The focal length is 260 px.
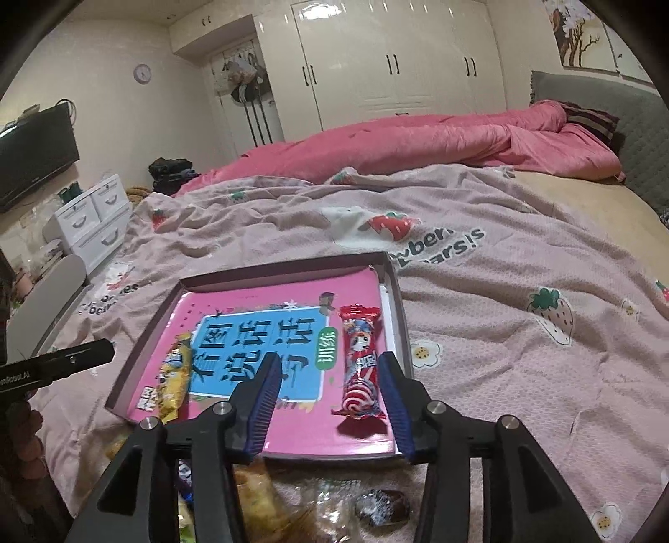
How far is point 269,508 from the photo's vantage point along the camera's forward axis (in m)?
0.10

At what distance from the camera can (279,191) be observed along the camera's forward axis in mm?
567

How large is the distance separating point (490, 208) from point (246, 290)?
0.40 m

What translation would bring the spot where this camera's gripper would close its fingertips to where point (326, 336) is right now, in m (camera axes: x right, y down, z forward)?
(-0.006, 0.007, 0.120)

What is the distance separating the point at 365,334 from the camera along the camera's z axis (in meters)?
0.20

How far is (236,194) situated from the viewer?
564 mm

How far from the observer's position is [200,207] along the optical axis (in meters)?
0.57

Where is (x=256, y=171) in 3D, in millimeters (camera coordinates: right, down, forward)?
(-209, -339, 641)

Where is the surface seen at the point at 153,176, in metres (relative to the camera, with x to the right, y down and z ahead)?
(-1.528, -0.997, 1.648)

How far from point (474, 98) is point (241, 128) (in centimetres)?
276.1

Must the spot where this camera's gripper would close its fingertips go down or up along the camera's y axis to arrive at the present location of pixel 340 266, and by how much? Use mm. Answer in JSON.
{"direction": "up", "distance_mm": 68}

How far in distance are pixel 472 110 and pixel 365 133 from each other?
2.18m

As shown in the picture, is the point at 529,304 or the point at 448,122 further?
the point at 448,122

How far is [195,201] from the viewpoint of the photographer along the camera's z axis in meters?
0.58

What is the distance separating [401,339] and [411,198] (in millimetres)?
300

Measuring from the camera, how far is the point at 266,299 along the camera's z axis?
31.0 centimetres

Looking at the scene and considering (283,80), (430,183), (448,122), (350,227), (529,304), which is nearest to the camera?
(529,304)

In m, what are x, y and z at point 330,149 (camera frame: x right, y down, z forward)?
(-0.003, -0.399, 0.640)

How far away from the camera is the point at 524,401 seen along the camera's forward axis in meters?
0.14

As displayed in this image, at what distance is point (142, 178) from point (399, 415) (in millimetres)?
2419

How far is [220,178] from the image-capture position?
757mm

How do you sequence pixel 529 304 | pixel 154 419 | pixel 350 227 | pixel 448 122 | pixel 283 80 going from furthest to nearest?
pixel 283 80 > pixel 448 122 > pixel 350 227 > pixel 529 304 > pixel 154 419

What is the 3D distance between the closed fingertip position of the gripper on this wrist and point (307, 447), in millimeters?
90

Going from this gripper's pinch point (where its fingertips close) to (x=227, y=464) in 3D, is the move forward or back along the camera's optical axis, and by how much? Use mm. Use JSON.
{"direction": "back", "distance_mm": 75}

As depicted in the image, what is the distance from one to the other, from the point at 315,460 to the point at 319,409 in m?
0.06

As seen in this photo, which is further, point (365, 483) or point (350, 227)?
point (350, 227)
